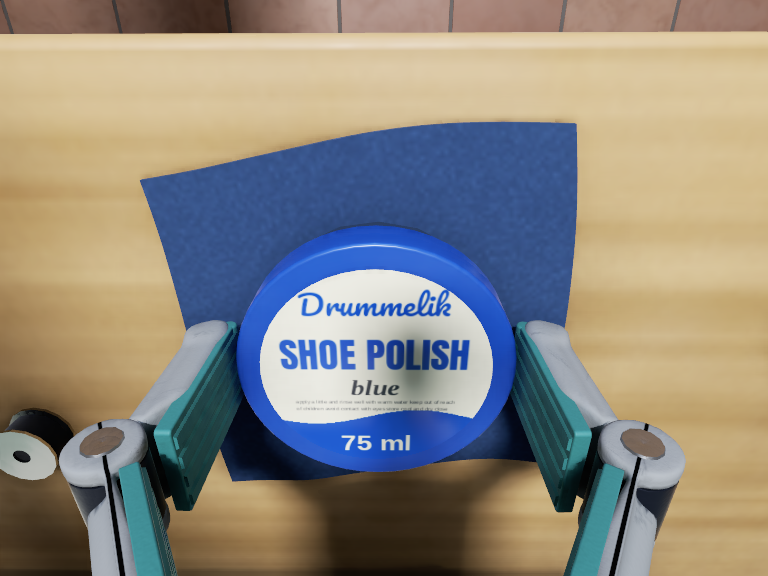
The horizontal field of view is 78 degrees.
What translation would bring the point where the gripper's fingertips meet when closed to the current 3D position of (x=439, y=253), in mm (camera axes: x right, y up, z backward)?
(16, 32, 17)

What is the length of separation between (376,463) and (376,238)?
7.3cm

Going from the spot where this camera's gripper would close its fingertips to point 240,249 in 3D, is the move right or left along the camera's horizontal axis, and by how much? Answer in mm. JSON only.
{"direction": "left", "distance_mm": 40}

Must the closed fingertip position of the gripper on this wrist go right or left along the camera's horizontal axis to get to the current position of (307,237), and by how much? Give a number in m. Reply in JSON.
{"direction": "left", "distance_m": 0.020}

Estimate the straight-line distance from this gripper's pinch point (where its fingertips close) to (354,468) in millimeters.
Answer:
37

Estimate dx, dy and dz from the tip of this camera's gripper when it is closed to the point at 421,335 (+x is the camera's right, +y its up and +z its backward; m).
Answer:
(0.012, 0.010, 0.009)

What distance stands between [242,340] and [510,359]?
0.072 metres

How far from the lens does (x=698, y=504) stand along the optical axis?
7.54 inches

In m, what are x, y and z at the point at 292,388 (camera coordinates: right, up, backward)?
(-0.026, -0.028, -0.134)

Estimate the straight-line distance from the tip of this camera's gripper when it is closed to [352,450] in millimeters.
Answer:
29

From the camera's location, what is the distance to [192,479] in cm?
10.6

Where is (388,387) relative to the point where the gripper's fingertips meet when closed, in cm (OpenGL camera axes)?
(0.3, -0.5, 0.1)

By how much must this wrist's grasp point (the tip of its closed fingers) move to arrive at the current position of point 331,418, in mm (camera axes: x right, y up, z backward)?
(-13, -15, -5)

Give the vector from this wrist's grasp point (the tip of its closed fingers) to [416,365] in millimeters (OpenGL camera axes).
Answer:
(11, 2, 4)

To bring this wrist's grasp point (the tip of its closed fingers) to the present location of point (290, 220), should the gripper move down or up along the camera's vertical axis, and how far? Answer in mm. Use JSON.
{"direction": "up", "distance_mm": 42}

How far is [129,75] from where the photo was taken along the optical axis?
12.1cm

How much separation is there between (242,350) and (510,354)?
0.072 meters

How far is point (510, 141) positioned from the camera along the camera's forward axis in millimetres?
126

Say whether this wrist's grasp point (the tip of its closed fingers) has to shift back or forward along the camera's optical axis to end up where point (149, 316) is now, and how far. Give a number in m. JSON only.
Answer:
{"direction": "forward", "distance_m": 0.019}

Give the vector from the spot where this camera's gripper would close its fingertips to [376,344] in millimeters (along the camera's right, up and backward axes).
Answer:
(0, 8, 7)
